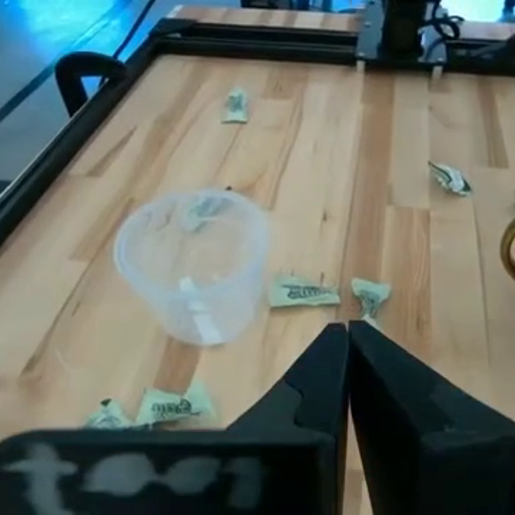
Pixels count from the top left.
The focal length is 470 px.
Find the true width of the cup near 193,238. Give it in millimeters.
97 mm

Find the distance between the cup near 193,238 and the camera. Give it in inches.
14.9 in

